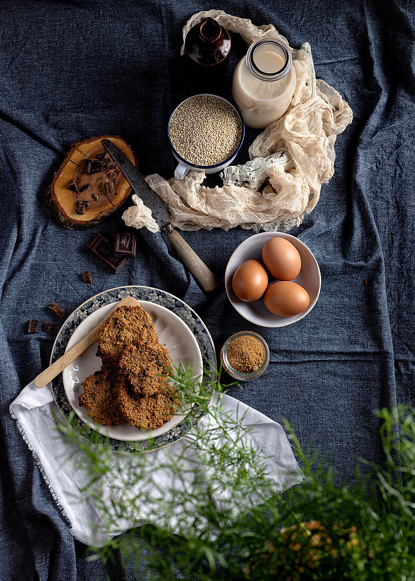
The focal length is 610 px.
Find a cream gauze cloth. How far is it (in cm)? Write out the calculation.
Position in the image: (275, 142)
Opposite edges: (197, 230), (324, 83)
Span in pixels = sqrt((324 - 197)^2 + (230 - 83)^2) = 194 px
Real span: about 26.9 cm
Distance = focal length * real span / span in pixels = 610 * 26.9 / 194 = 84.6 cm
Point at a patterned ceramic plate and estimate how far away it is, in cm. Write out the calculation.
Position in the image: (155, 300)
Opposite edges: (123, 451), (142, 287)
Span in pixels = sqrt((142 - 123)^2 + (451 - 287)^2) = 165 px
Real span: about 22.2 cm
Distance = focal length * real span / span in pixels = 610 * 22.2 / 165 = 82.1 cm
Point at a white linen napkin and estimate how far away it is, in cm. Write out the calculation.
Position in the image: (75, 477)
Opposite edges: (38, 463), (295, 460)
Span in pixels = sqrt((295 - 38)^2 + (463 - 460)^2) = 257 px
Real span: about 34.2 cm
Distance = focal length * real span / span in pixels = 610 * 34.2 / 257 = 81.2 cm
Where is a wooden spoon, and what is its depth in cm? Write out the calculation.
Position in the image: (77, 348)
Opposite edges: (36, 385), (135, 298)
Span in pixels = sqrt((135 - 36)^2 + (385 - 298)^2) = 132 px
Real span: about 17.2 cm
Distance = focal length * real span / span in pixels = 610 * 17.2 / 132 = 79.5 cm
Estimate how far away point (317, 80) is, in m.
0.870
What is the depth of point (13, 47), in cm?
86.3
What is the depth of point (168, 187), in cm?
84.8
